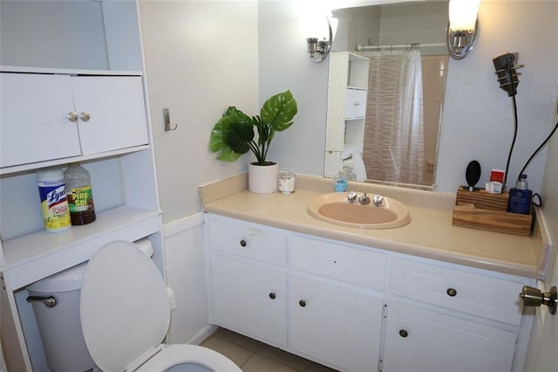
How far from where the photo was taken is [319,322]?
65.7 inches

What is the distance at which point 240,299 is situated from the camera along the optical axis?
6.15ft

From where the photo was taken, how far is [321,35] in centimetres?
188

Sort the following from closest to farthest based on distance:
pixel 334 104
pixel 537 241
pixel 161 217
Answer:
1. pixel 537 241
2. pixel 161 217
3. pixel 334 104

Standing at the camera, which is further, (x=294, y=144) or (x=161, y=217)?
(x=294, y=144)

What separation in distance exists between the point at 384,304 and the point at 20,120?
1443mm

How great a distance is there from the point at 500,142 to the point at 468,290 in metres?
0.70

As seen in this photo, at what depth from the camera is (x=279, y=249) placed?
66.3 inches

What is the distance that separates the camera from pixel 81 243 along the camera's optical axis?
128cm

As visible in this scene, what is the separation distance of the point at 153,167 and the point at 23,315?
722 mm

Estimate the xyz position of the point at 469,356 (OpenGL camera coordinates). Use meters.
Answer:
(0.73, -0.65, -1.37)

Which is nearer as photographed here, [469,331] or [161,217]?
[469,331]

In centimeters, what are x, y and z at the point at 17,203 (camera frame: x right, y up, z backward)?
(-93, -6, -127)

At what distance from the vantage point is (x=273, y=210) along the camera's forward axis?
178 cm

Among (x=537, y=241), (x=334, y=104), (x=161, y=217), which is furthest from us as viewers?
(x=334, y=104)

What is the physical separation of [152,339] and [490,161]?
1.63 meters

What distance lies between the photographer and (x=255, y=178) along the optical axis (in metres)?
2.04

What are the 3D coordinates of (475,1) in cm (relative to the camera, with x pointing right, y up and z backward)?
(82, 77, -150)

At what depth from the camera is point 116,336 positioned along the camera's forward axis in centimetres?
125

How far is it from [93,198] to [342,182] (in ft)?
3.97

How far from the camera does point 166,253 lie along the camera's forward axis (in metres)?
1.69

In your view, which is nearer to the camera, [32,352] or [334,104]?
[32,352]

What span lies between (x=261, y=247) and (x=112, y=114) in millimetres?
873
